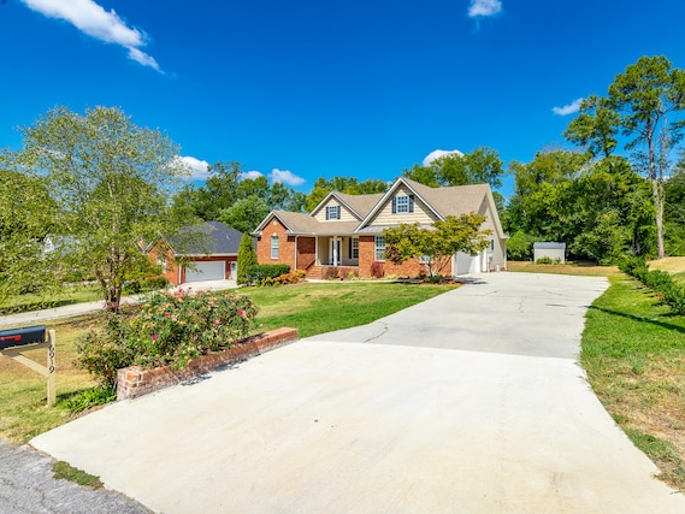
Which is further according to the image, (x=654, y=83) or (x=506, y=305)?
(x=654, y=83)

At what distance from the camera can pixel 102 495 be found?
308cm

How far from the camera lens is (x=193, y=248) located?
52.3 feet

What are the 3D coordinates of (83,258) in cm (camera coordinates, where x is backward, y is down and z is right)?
(-1197, 4, -809)

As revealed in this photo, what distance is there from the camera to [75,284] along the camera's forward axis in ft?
42.0

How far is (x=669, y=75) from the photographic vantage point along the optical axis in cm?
2829

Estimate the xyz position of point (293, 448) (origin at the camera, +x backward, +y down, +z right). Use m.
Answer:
(-3.68, 1.84, -0.47)

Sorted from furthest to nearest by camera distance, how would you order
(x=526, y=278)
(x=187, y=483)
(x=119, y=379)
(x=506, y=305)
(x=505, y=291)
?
(x=526, y=278), (x=505, y=291), (x=506, y=305), (x=119, y=379), (x=187, y=483)

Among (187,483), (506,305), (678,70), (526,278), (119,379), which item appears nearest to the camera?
(187,483)

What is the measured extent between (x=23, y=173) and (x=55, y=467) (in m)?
12.2

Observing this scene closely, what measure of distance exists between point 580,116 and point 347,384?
120ft

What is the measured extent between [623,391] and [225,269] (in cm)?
2984

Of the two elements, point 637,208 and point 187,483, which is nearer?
point 187,483

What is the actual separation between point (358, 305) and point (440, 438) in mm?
9961

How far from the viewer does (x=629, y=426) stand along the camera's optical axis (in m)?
3.99

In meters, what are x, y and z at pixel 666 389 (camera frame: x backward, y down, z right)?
(-4.94, 1.70, 4.16)

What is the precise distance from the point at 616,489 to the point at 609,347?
4885 mm

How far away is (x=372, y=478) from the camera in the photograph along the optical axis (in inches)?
125

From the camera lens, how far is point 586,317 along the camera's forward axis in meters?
10.1

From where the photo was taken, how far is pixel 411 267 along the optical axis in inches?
891

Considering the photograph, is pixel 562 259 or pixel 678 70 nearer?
pixel 678 70

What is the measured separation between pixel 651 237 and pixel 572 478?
3612cm

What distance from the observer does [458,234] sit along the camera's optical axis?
17.3 m
